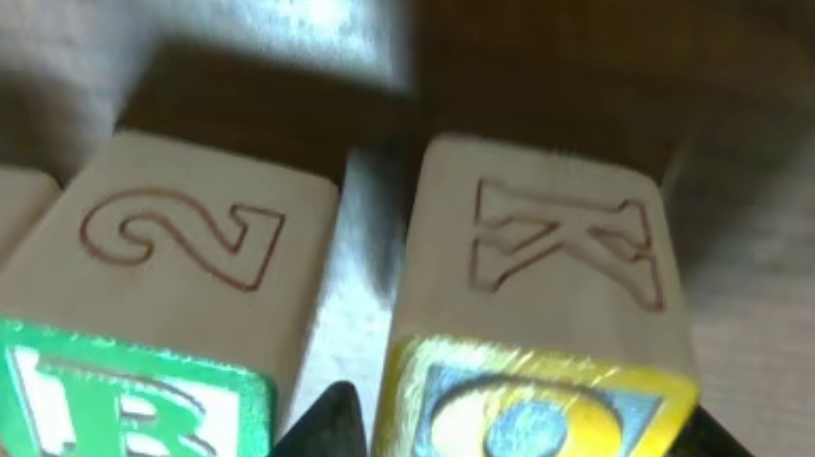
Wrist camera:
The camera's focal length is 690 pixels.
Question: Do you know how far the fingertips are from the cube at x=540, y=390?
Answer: About 32 mm.

